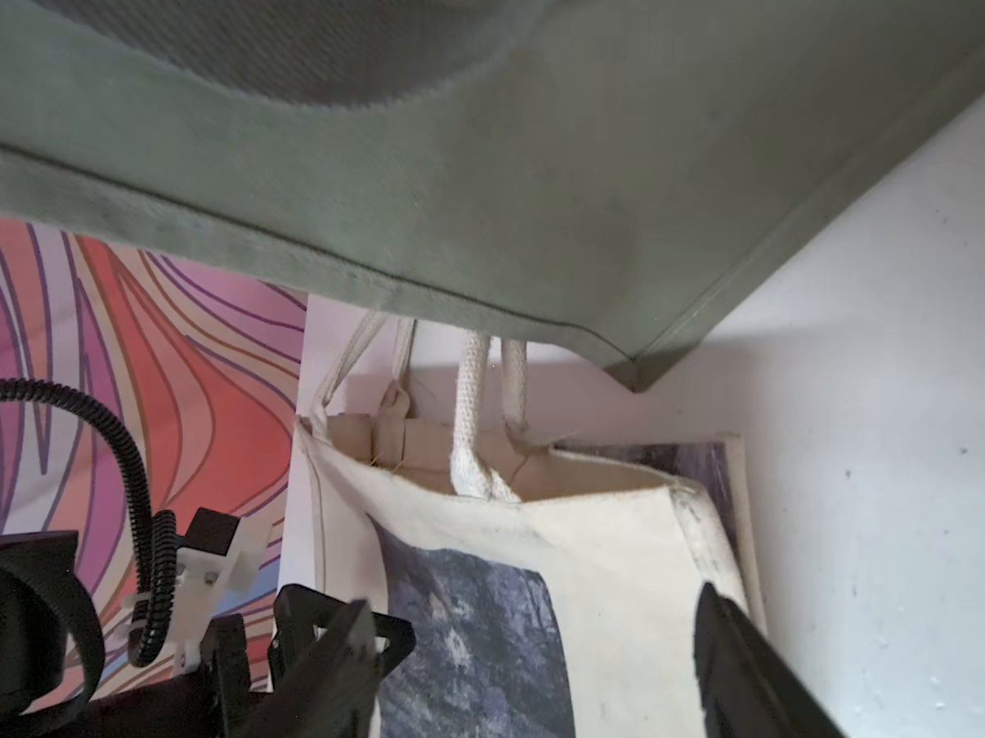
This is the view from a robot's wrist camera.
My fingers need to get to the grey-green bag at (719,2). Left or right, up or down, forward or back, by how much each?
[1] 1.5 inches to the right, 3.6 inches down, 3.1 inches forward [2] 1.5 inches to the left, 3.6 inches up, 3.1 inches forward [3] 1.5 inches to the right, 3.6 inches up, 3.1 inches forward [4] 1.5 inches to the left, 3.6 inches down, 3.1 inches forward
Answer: 3
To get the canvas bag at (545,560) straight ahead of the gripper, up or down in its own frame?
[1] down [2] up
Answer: 1
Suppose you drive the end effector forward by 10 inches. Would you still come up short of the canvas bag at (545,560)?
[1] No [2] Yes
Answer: 1
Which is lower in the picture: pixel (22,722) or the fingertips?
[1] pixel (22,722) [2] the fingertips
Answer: 1
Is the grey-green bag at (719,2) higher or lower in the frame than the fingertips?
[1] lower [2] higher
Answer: 2
